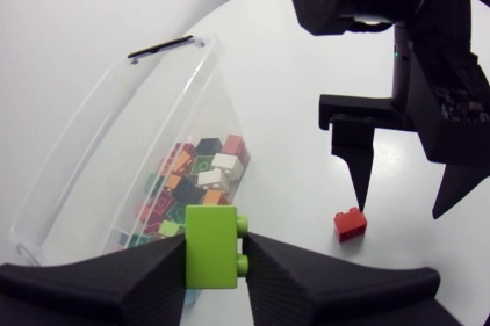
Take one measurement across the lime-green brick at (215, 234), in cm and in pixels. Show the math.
Actual size ≈ 3.2 cm
Endpoints: (215, 204), (215, 289)
Size in the image = 289 - 204 = 85 px
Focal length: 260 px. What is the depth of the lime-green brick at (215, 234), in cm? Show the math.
Depth = focal length · actual size / size in the image = 260 · 3.2 / 85 = 9.8 cm
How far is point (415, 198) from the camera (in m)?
0.234
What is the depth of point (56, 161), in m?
0.271
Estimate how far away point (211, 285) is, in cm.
8.8
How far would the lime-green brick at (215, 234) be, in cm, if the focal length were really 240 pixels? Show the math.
Depth = focal length · actual size / size in the image = 240 · 3.2 / 85 = 9.0 cm
